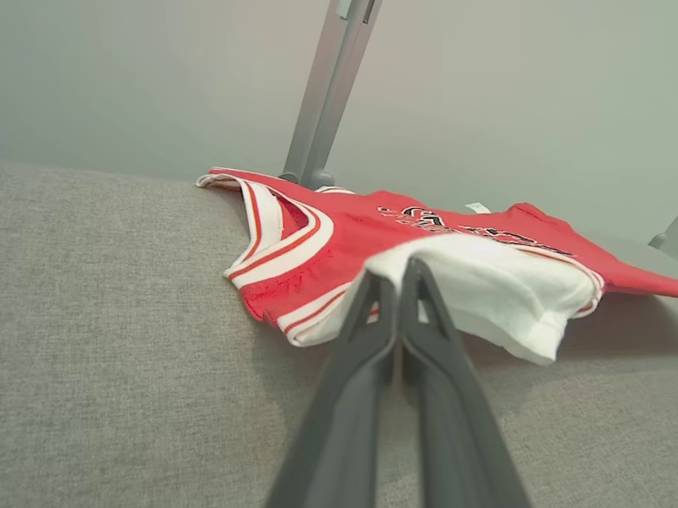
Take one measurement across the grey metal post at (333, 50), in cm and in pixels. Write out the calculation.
True size ≈ 6.5 cm
Opposite edges: (317, 45), (361, 59)
Size in pixels = √((361 − 317)² + (59 − 45)²) = 46 px
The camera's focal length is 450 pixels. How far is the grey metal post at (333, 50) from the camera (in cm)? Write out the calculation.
Distance from the camera = focal length × true size / size in pixels = 450 × 6.5 / 46 = 63.6 cm
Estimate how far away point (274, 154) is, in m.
0.654
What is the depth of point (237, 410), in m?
0.191
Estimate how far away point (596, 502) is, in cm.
22.1
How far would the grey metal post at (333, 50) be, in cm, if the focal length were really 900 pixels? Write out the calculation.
Distance from the camera = focal length × true size / size in pixels = 900 × 6.5 / 46 = 127.2 cm
